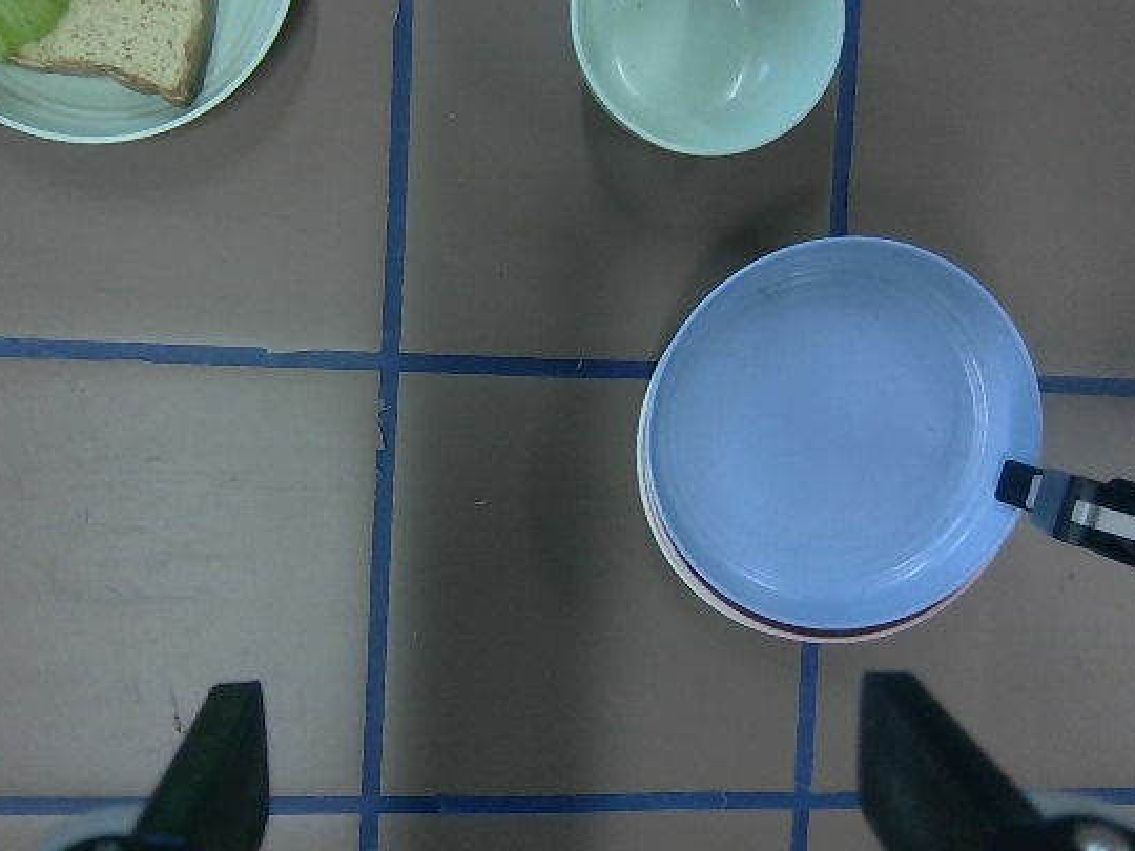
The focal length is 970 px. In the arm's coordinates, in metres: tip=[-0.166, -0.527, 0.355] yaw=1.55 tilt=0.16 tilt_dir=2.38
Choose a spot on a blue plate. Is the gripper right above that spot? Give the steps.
Blue plate: at (841, 400)
Where the gripper would land: (438, 459)
Offset right in the image ~ 0.220 m
Offset up in the image ~ 0.029 m
Image right, in the arm's axes = (cos(yaw), sin(yaw)) = (cos(1.55), sin(1.55)) = (0.021, 1.000)
Image up, in the arm's axes = (-sin(yaw), cos(yaw)) = (-1.000, 0.021)
Move = offset right * image right + offset up * image up = 0.220 * (0.021, 1.000) + 0.029 * (-1.000, 0.021) = (-0.024, 0.221) m
New position = tip + move = (-0.166, -0.527) + (-0.024, 0.221) = (-0.190, -0.306) m
Distance to move = sqrt((-0.024)**2 + 0.221**2) = 0.222 m
Lined up (within 0.02 m)? 0.222 >= 0.02, so no
